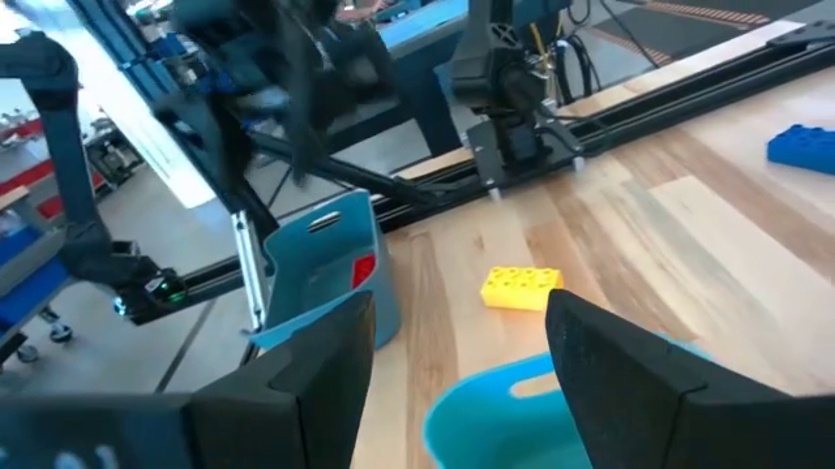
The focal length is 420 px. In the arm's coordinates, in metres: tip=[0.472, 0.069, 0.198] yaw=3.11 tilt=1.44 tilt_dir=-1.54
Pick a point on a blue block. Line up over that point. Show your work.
Blue block: at (801, 149)
Going straight down, the gripper lands: below the picture
Offset right in the picture ≈ 0.273 m
Offset up in the picture ≈ 0.267 m
Picture right, in the arm's axes = (cos(yaw), sin(yaw)) = (cos(3.11), sin(3.11)) = (-1.000, 0.032)
Picture up, in the arm's axes = (-sin(yaw), cos(yaw)) = (-0.032, -1.000)
Move = offset right * picture right + offset up * picture up = 0.273 * (-1.000, 0.032) + 0.267 * (-0.032, -1.000) = (-0.282, -0.258) m
Goal = tip + move = (0.472, 0.069) + (-0.282, -0.258) = (0.190, -0.189) m
Length of the move = sqrt((-0.282)^2 + (-0.258)^2) = 0.382 m
Lined up before the move (within 0.02 m)? 0.382 >= 0.02, so no
